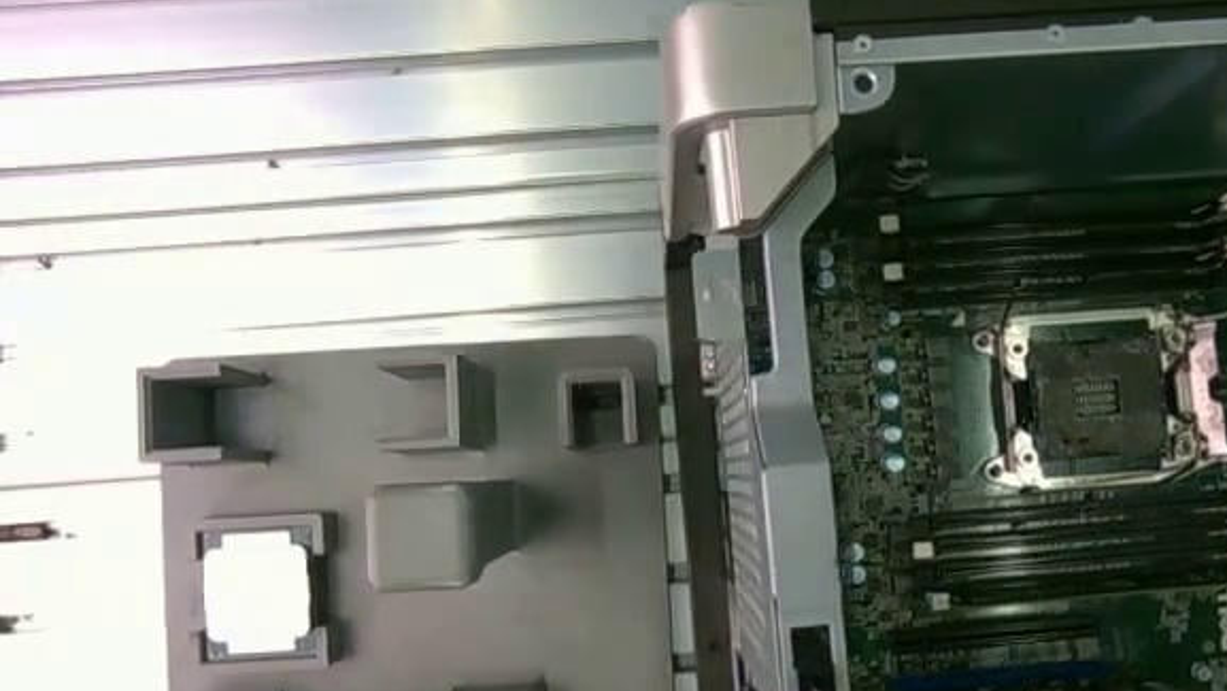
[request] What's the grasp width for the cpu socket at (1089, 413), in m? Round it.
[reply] 0.08 metres wide.
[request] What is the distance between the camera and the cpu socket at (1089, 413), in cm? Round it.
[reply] Approximately 36 centimetres.
